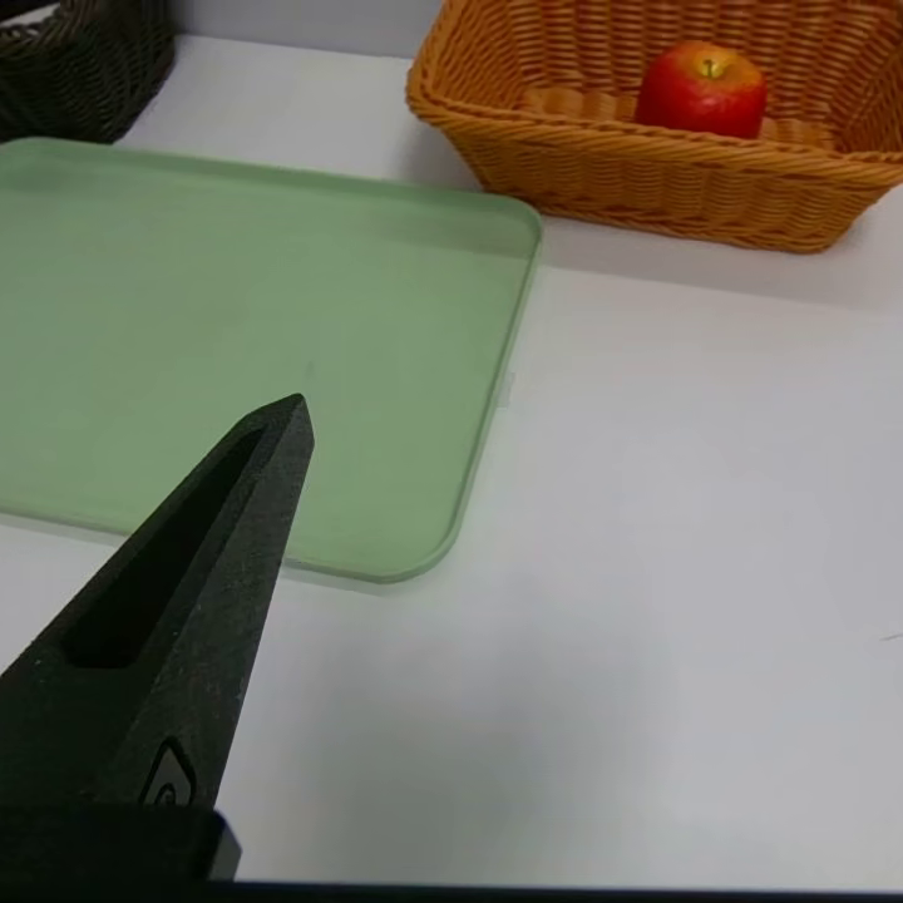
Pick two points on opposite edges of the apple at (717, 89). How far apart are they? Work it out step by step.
Physical span ≈ 7.2 cm
Endpoints: (642, 79), (766, 96)
Apparent span = √((766 − 642)² + (96 − 79)²) = 125 px
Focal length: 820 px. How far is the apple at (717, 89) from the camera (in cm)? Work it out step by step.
Distance from the camera = focal length × physical span / apparent span = 820 × 7.2 / 125 = 47.2 cm
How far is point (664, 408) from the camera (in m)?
0.43
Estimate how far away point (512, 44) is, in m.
0.56
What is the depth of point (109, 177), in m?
0.53
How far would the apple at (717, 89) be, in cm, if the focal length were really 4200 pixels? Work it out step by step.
Distance from the camera = focal length × physical span / apparent span = 4200 × 7.2 / 125 = 241.9 cm
